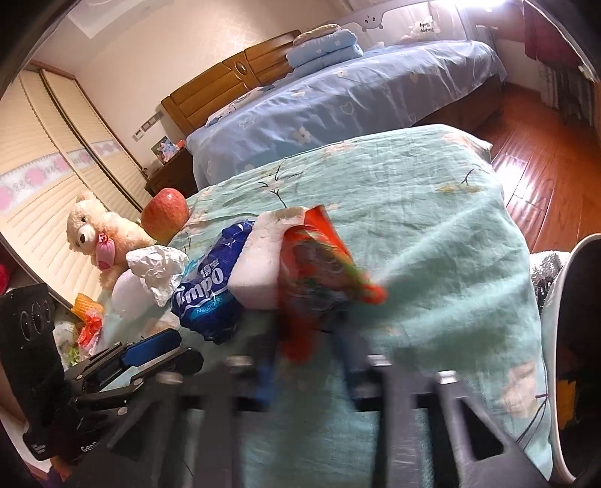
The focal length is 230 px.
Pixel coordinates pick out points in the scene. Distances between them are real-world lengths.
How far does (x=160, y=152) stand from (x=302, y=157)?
2129 mm

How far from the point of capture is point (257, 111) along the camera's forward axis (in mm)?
473

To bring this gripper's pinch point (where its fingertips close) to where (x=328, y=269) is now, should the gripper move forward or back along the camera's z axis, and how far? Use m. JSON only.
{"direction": "back", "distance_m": 0.020}

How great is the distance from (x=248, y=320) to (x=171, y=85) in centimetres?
262.4

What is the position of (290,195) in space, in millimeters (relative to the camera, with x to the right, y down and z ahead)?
(-16, -68, 244)

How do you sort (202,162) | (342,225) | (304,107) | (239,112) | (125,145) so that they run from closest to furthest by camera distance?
(342,225)
(304,107)
(202,162)
(239,112)
(125,145)

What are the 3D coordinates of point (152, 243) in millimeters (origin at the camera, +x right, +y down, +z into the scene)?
(-312, -29, 399)

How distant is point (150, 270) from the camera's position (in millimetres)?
216

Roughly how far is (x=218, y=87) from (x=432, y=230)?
253.4cm

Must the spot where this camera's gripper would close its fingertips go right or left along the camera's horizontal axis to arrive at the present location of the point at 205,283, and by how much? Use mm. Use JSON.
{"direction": "left", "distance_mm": 73}

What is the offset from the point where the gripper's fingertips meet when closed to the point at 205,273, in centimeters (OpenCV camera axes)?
(-7.5, -2.5, 3.1)

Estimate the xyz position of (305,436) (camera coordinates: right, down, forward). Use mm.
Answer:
(0, 93, 94)

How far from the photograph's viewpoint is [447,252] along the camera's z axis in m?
0.115

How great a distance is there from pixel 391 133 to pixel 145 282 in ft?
1.102

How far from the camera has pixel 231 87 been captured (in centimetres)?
180.4

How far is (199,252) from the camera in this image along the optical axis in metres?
0.266

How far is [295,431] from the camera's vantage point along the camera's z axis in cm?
9.8

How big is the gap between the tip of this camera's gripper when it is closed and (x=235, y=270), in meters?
0.058

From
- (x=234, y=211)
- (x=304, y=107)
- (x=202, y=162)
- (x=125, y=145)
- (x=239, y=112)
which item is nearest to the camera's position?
(x=234, y=211)

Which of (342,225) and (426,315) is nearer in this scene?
(426,315)

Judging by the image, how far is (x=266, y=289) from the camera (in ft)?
0.434

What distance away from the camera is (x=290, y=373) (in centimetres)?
12.1

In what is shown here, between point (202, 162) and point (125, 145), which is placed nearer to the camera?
point (202, 162)

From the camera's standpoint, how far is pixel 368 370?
7.6 centimetres

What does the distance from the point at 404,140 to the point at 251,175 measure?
226 millimetres

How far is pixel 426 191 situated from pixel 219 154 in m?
0.456

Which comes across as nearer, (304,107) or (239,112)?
(304,107)
